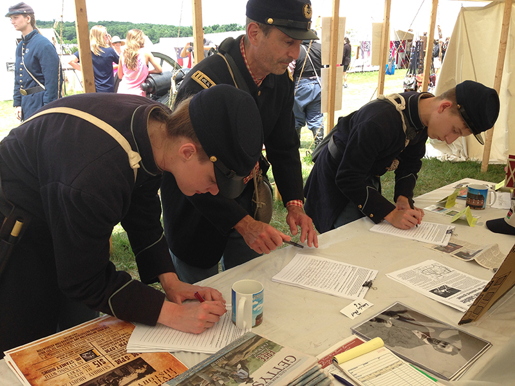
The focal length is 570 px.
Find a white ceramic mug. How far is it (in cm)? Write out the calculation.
Position in the image: (247, 303)
Edge pixels: (246, 328), (247, 279)
Span in the image = sqrt((247 - 246)^2 + (328 - 279)^2) = 49 px
Real span: about 10.0 cm
Distance = focal length * real span / span in the image = 570 * 10.0 / 49 = 116.3 cm
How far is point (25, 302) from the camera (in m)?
1.158
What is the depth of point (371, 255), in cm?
154.3
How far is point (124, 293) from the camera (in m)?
1.128
